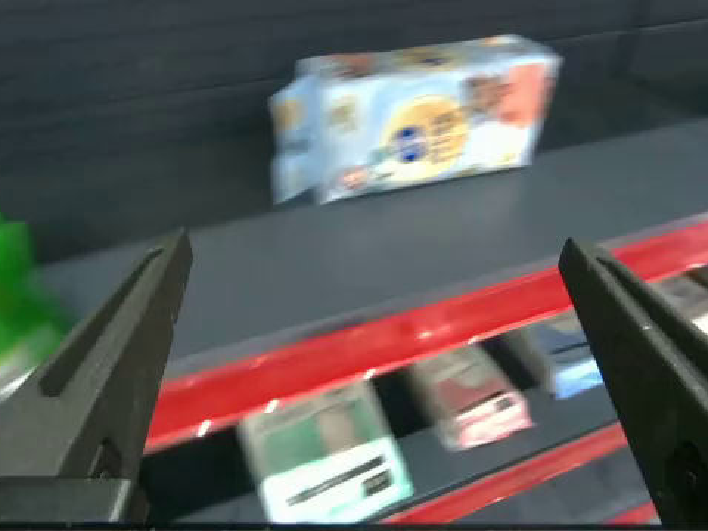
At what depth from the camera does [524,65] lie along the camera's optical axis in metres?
0.423

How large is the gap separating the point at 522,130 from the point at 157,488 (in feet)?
2.113

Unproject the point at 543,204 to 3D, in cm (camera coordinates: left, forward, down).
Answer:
(-16.3, 43.6, -5.3)

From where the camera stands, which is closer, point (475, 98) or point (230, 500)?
point (475, 98)

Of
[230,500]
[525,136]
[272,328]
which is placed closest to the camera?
[272,328]

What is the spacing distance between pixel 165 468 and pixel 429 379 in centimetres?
40.8

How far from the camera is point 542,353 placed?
79.4 centimetres

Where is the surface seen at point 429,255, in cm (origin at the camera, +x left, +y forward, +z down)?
(-5.7, 39.0, -0.7)

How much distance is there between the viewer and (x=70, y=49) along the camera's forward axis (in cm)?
46.8

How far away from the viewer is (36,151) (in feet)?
1.667

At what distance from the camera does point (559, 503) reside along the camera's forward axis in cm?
103.6

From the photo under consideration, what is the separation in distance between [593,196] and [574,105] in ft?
0.652

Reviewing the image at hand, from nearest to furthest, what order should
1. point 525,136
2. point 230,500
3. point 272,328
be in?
point 272,328
point 525,136
point 230,500

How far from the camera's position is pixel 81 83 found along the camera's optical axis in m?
0.487

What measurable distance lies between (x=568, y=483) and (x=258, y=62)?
1.040m

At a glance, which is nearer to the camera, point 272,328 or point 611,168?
point 272,328

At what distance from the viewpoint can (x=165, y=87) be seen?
517 mm

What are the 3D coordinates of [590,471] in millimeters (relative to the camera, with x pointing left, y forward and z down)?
(-513, 1089, 451)

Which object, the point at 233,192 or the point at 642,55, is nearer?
the point at 233,192

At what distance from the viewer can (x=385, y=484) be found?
650 mm

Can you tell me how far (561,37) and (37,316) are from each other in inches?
25.95

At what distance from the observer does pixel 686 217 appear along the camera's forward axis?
41.2cm

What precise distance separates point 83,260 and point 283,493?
1.262 ft
